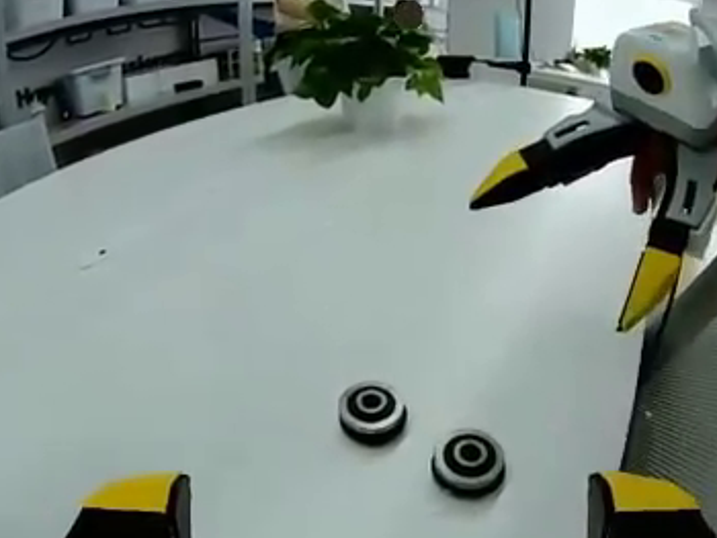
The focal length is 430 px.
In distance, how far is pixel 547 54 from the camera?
14.760ft

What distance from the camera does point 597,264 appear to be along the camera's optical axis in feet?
1.438

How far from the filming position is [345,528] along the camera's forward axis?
0.692 ft

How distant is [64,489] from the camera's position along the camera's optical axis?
218 mm

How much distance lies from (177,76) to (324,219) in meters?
2.231

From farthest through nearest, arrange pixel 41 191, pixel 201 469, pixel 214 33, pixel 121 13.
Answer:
pixel 214 33, pixel 121 13, pixel 41 191, pixel 201 469

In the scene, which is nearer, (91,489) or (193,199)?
(91,489)

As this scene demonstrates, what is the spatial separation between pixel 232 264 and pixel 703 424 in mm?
459

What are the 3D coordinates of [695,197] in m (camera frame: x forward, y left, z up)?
(0.203, -0.203, 0.046)

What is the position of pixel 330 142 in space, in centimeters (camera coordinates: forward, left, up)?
(87.0, 6.1, 26.2)

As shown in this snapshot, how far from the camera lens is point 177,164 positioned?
800mm

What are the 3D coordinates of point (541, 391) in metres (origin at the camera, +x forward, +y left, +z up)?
(0.290, -0.134, -0.091)

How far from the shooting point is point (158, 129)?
242.7cm

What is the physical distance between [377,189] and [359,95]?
0.343 m

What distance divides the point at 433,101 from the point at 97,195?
1003 millimetres

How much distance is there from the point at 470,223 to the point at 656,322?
0.850 ft

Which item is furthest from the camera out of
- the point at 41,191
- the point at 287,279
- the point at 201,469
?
the point at 41,191

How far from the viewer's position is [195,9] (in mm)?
2076

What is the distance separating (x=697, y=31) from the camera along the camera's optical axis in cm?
16.3

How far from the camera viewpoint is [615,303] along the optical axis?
1.232ft

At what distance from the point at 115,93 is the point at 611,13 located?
5.185m

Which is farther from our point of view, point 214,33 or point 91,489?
point 214,33

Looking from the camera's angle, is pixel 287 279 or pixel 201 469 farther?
pixel 287 279
